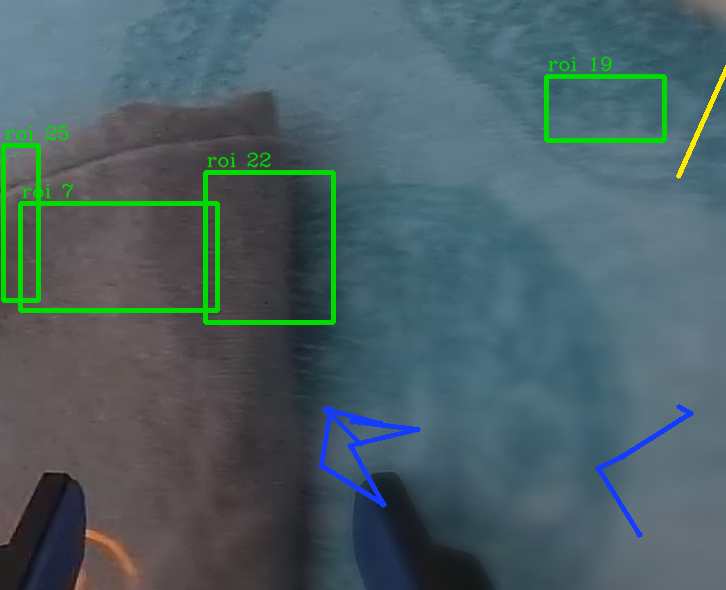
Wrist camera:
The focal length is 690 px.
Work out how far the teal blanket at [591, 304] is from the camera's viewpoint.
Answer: 10.9 cm
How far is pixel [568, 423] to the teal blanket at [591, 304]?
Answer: 2.0 cm
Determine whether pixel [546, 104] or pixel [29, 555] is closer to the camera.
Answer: Pixel [29, 555]
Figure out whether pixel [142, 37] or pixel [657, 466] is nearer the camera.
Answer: Pixel [657, 466]
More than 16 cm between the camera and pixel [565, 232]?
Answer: No
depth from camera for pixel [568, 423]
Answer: 11.0 cm
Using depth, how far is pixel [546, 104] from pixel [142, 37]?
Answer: 11.6 cm
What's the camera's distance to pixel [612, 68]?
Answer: 10.6 cm
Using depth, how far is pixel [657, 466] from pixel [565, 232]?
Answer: 4.0 cm
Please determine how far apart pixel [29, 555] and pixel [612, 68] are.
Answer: 11.6 cm
